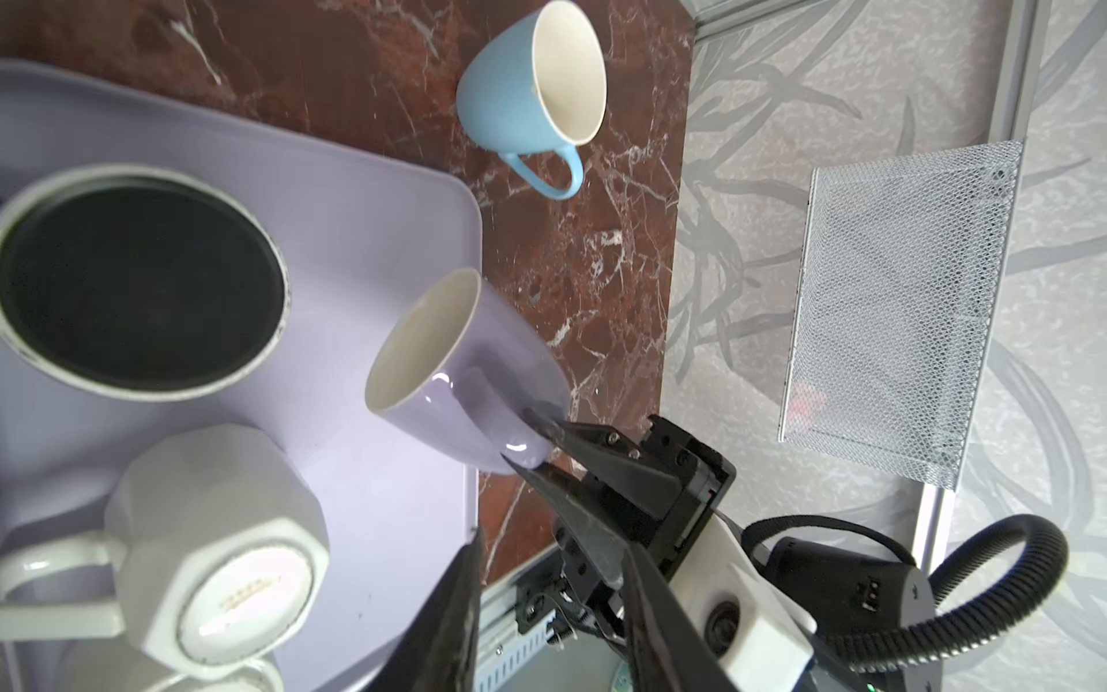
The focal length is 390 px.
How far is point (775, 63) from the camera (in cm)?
61.1
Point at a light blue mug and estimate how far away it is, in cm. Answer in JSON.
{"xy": [532, 90], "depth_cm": 25.7}
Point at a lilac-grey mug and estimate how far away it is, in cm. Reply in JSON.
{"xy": [467, 366], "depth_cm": 17.3}
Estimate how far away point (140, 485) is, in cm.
18.9
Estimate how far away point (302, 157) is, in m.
0.247
